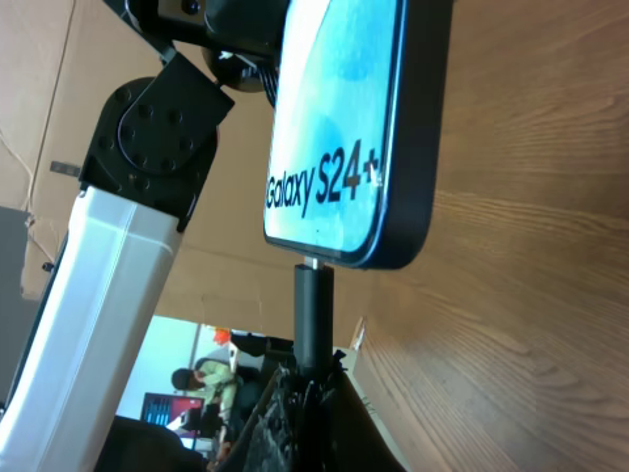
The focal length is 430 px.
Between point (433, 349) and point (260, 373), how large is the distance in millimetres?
3104

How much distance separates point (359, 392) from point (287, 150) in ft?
2.77

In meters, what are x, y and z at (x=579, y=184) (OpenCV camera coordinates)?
(0.288, -0.056, 0.453)

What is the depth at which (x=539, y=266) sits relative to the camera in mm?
486

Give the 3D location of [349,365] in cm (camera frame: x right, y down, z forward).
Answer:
(7.8, 28.8, 95.0)

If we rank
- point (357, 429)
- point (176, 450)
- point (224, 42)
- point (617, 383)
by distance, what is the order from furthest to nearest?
point (617, 383)
point (176, 450)
point (224, 42)
point (357, 429)

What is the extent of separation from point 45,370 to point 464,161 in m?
0.62

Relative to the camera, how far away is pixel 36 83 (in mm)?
717

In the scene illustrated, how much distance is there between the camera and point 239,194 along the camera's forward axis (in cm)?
83.8

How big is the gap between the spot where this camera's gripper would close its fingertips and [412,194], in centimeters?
5.6

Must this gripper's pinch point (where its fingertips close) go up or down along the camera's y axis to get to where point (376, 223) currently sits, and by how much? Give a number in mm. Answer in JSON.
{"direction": "up", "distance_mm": 36}

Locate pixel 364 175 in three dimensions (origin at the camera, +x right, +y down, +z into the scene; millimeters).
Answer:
(7, -9, 61)

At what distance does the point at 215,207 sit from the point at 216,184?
0.151 feet

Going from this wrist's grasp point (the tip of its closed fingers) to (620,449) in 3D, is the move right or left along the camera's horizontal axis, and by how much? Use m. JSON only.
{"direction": "right", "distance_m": 0.260}

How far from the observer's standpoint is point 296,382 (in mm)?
82

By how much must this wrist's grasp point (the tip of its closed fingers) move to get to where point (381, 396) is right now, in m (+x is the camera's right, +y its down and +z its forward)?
(0.122, 0.260, 0.682)

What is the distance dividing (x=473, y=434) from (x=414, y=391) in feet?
0.51

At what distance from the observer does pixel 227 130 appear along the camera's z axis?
81.9cm

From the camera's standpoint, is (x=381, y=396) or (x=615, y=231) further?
(x=381, y=396)

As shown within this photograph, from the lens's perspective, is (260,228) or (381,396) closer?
(381,396)

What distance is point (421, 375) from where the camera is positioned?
0.67 meters

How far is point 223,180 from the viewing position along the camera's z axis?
32.67 inches

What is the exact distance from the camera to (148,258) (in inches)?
9.44

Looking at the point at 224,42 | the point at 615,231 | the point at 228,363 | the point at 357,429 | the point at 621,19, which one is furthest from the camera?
the point at 228,363

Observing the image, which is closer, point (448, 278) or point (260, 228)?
point (448, 278)

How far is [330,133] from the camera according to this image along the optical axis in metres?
0.08

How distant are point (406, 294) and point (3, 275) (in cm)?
346.0
